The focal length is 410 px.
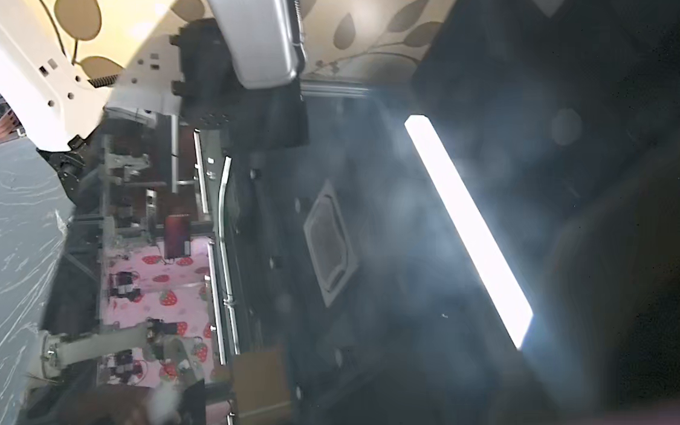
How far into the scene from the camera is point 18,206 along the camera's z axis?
59.5 centimetres

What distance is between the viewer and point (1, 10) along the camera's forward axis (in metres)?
0.297

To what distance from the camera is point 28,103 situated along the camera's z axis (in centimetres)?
33.6

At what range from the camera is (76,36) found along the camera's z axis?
638 mm

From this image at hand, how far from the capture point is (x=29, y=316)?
459mm

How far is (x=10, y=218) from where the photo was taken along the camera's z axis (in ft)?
1.915
